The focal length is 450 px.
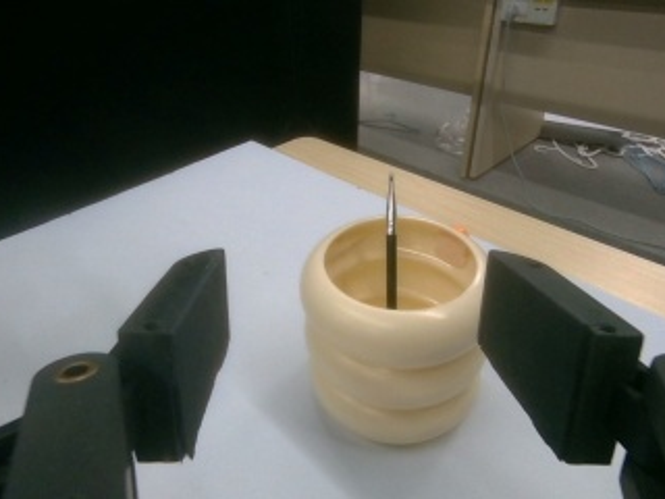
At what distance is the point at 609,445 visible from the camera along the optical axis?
0.248 feet

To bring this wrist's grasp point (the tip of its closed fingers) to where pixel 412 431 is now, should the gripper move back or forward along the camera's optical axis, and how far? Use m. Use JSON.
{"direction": "forward", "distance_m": 0.132}

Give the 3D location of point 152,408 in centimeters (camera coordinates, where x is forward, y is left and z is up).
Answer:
(6.9, 2.8, -2.5)

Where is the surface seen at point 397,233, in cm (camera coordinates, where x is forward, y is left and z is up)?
(27.4, -3.9, 0.9)

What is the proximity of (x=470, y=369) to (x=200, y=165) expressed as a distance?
43.9 cm

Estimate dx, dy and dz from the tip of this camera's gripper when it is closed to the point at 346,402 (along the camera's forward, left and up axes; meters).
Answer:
(0.135, -0.003, -0.077)

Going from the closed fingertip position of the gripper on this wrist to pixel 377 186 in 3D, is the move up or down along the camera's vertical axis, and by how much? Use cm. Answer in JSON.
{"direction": "up", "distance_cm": 8.3}

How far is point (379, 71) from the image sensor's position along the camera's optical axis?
206.1 centimetres

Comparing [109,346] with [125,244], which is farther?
[125,244]

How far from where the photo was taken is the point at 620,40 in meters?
1.408

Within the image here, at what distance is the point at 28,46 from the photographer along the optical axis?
615 millimetres

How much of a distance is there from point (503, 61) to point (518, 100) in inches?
6.08

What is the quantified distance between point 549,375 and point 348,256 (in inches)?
7.63

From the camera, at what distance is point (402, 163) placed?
2.127 metres

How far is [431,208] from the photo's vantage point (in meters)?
0.504

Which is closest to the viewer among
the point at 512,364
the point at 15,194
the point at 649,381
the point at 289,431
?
the point at 649,381

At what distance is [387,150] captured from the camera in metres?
2.235

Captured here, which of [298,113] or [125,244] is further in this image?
[298,113]

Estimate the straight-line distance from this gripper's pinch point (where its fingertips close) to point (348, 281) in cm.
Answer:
16.9

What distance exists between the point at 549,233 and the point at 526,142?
197.8cm

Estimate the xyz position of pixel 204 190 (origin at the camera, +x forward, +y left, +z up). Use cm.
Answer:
(51.0, 14.6, 6.8)

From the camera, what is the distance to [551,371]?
8.0cm

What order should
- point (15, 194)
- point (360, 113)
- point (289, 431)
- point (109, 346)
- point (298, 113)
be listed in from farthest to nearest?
1. point (360, 113)
2. point (298, 113)
3. point (15, 194)
4. point (109, 346)
5. point (289, 431)

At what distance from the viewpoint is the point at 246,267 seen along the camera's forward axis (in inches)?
15.55

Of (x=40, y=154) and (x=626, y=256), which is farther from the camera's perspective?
(x=40, y=154)

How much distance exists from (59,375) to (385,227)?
0.727 feet
